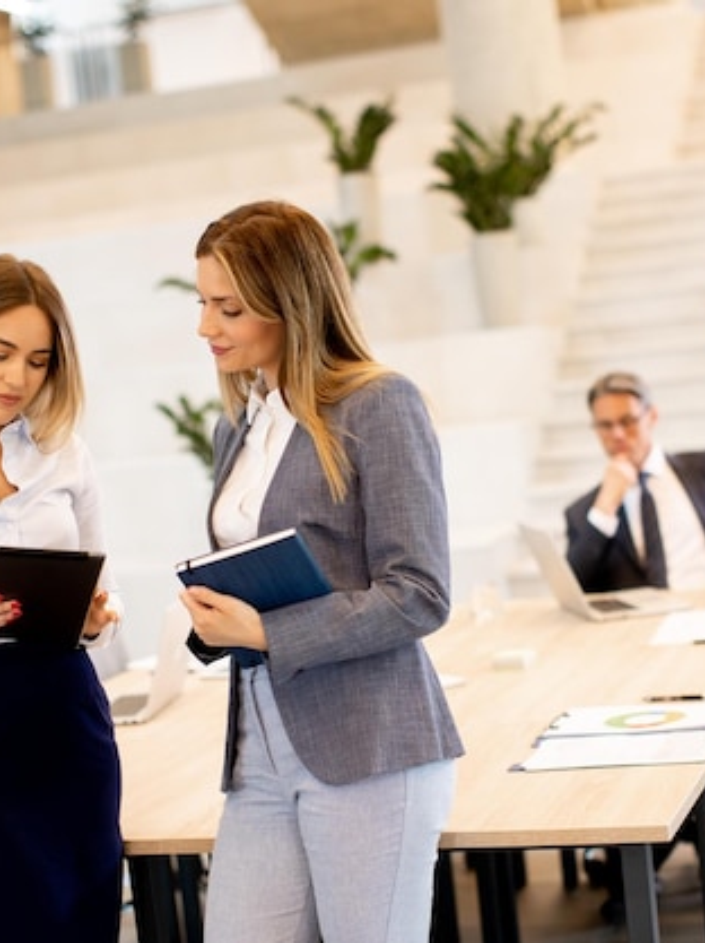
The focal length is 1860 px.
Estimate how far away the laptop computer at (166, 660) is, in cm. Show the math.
Edge pixels: (186, 612), (116, 725)
Actual size ≈ 30.4 cm
Apparent size = √((186 − 116)² + (725 − 612)²) = 133 px
Distance from the camera = focal length × actual size ÷ apparent size = 1860 × 30.4 ÷ 133 = 425.1 cm
